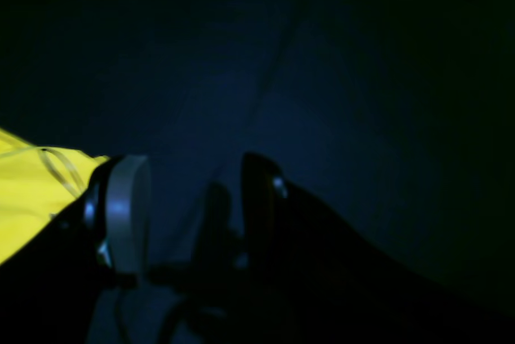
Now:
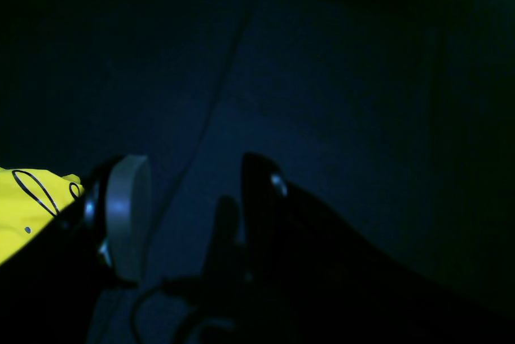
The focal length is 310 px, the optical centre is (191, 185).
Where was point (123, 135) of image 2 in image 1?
[164, 119]
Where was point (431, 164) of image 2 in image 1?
[513, 189]
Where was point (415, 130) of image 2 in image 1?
[500, 147]
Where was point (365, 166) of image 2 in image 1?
[438, 183]
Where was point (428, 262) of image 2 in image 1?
[497, 300]
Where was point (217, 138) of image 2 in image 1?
[271, 133]
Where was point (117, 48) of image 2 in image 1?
[163, 15]
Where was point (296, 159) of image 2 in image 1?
[359, 167]
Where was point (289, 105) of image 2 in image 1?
[357, 102]
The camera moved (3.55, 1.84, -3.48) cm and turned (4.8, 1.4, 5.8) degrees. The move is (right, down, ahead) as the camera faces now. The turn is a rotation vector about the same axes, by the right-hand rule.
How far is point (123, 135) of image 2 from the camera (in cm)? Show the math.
Match in image 1: (164, 119)
Lens distortion: small
With the camera's turn undone = (164, 119) rotated by (-4.8, -1.4, -5.8) degrees = (152, 149)
Disparity in x = 152 − 123 = 29 px
Pixels from centre = 152 − 191 = -39 px
Depth = (focal length × move right − pixels from centre × move ahead) ÷ disparity = (310 × 3.55 − (-39) × (-3.48)) ÷ 29 = (1100.5 − 135.72) ÷ 29 = 964.78 ÷ 29 = 33.3 cm
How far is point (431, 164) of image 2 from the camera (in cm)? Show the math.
Match in image 1: (513, 189)
Lens distortion: too large to triangulate
Depth ≈ 30.6 cm
